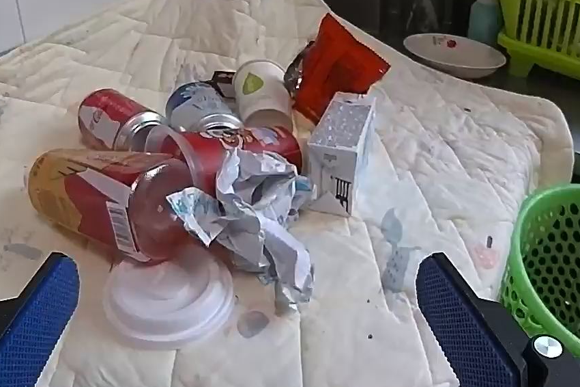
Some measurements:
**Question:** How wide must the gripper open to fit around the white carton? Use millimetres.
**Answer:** 46 millimetres

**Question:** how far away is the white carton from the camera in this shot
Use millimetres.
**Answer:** 324 millimetres

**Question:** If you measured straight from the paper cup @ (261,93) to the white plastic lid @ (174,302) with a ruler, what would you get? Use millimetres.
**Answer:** 236 millimetres

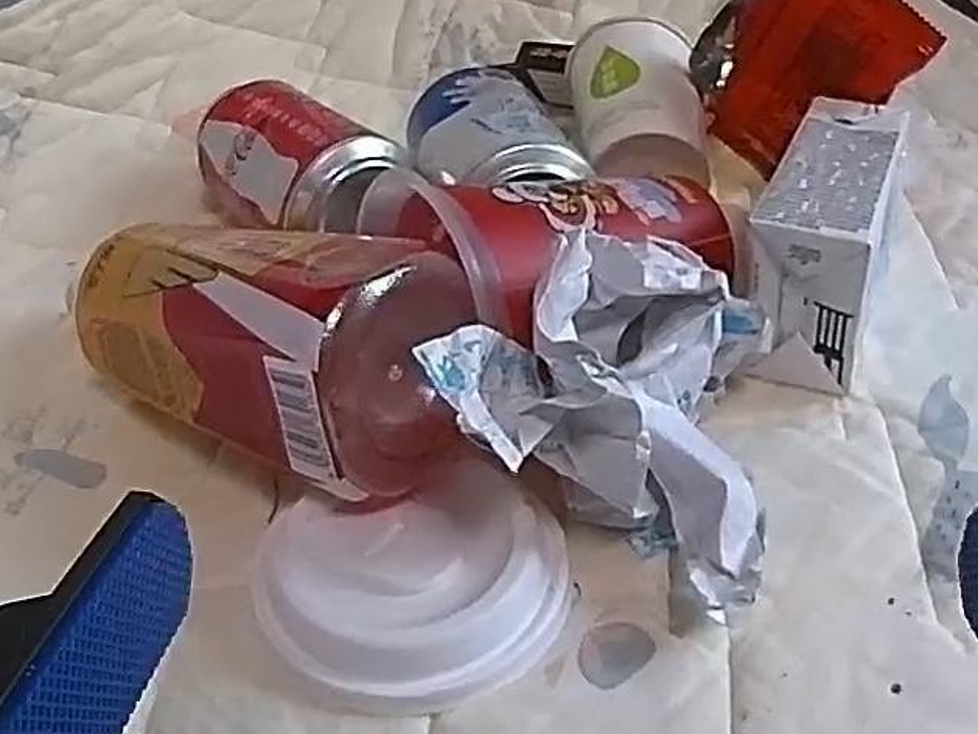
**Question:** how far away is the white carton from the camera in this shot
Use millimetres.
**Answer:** 304 millimetres

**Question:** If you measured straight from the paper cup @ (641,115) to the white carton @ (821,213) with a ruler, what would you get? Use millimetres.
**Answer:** 113 millimetres

